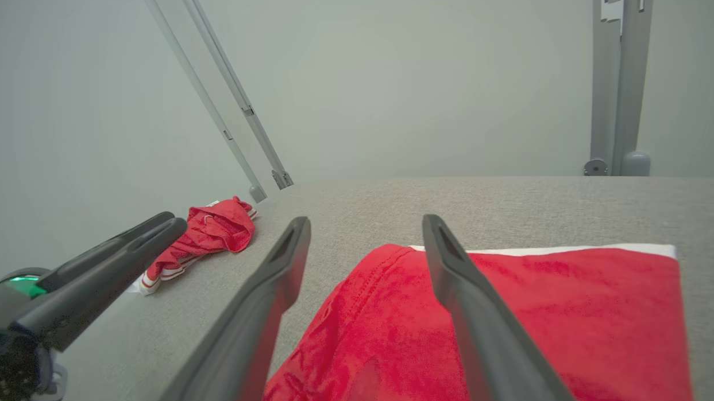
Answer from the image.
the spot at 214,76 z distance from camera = 94.7 centimeters
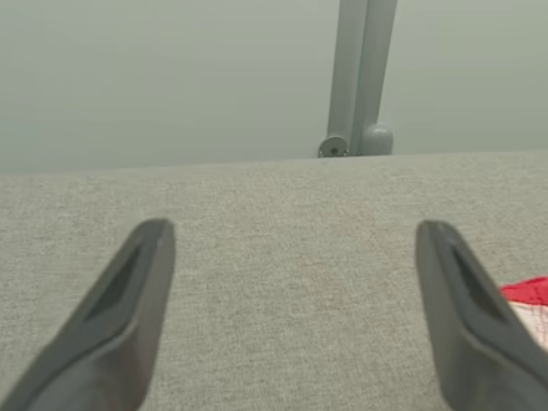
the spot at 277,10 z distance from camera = 63.3 centimeters
